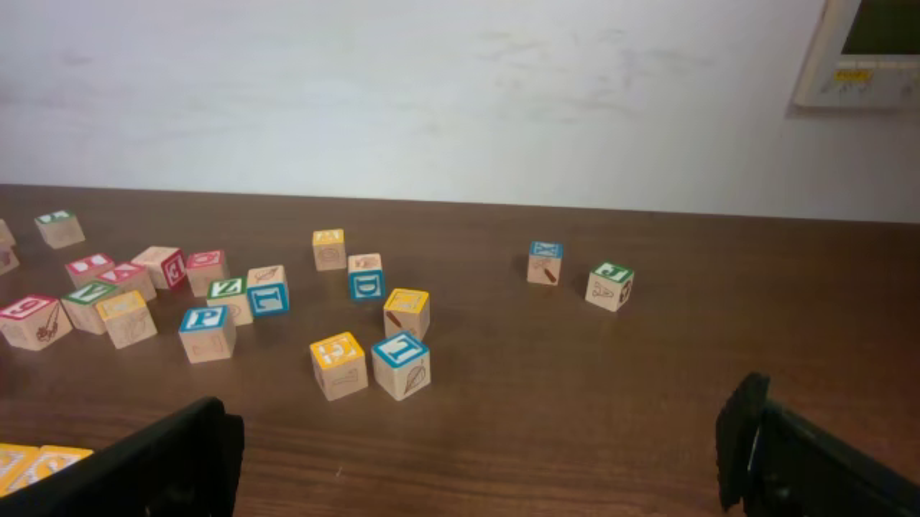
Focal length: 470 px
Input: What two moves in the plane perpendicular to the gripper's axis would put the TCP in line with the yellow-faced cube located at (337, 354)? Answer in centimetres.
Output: left: 8.4, down: 12.5
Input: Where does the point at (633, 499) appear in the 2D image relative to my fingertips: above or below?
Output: below
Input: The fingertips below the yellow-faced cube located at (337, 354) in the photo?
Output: yes
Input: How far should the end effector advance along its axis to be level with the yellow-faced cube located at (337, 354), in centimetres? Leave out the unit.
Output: 19.4
